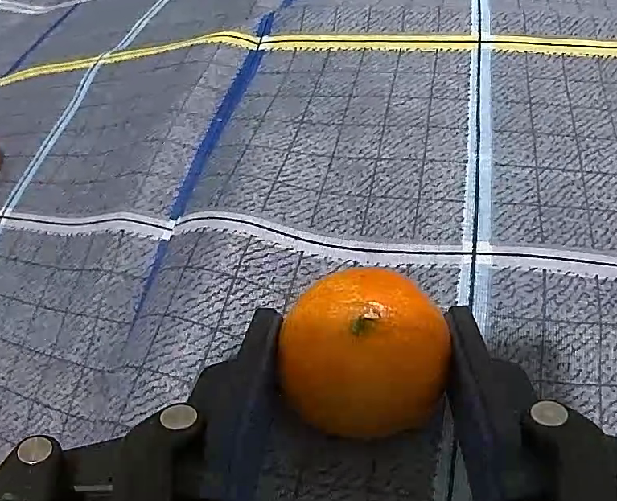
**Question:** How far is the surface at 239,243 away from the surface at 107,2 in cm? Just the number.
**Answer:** 27.5

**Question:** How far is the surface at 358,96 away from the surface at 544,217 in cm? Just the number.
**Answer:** 8.8

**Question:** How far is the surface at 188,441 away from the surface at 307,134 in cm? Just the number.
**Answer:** 13.0

